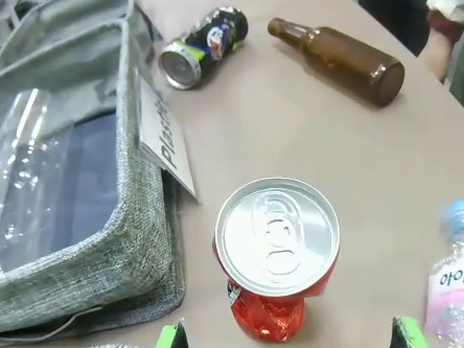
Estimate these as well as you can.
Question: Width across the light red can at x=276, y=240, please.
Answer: 1.9 inches.

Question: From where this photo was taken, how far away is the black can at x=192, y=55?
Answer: 15.2 inches.

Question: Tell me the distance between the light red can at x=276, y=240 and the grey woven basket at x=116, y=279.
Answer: 4.3 inches.

